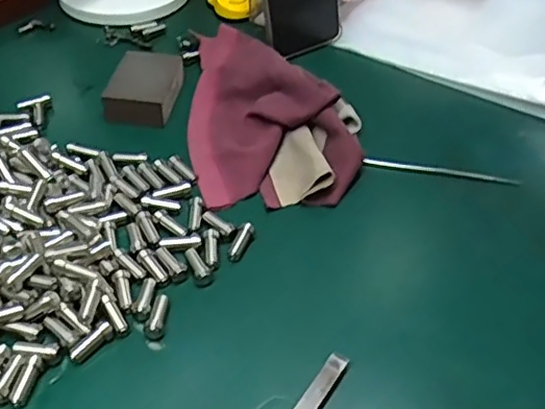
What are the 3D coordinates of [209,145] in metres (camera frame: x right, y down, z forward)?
(-0.049, -0.046, 0.482)

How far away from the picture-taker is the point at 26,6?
0.628m

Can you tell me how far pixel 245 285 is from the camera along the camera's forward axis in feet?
1.293

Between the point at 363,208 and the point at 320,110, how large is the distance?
80 millimetres

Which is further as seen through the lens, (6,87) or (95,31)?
(95,31)

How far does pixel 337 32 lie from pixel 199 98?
16.8 cm

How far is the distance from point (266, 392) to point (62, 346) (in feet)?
0.383

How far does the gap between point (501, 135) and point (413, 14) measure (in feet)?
0.656

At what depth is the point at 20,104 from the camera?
1.677 ft

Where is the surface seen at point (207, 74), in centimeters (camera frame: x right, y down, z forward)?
(-5.8, -11.6, 55.5)

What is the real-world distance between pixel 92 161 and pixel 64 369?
0.171m

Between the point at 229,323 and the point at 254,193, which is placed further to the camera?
the point at 254,193

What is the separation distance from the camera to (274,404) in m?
0.333

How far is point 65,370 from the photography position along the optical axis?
0.344 metres

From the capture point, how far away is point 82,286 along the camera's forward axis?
36.8 cm

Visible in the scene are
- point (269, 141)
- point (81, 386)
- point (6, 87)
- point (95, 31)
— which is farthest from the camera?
point (95, 31)

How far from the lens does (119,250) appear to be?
0.398 m

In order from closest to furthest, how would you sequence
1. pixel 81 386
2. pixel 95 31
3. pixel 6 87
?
1. pixel 81 386
2. pixel 6 87
3. pixel 95 31

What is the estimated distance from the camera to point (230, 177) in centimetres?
45.7

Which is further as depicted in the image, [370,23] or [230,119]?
[370,23]

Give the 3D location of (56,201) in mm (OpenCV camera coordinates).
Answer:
(-145, -2, 413)

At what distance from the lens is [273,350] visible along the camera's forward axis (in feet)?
1.184

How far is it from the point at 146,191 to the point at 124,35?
0.233 m
